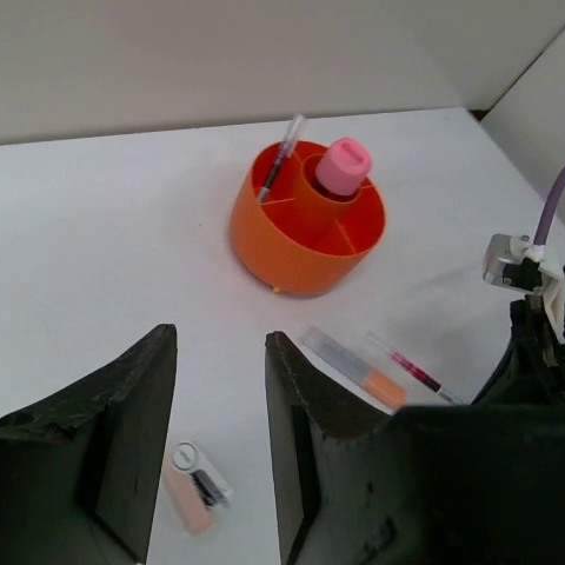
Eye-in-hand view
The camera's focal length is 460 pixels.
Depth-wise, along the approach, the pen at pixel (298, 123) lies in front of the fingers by 34.6 cm.
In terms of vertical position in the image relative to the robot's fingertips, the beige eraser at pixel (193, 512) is further down.
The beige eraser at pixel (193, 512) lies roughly 25.1 cm from the fingertips.
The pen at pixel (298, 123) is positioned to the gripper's right.
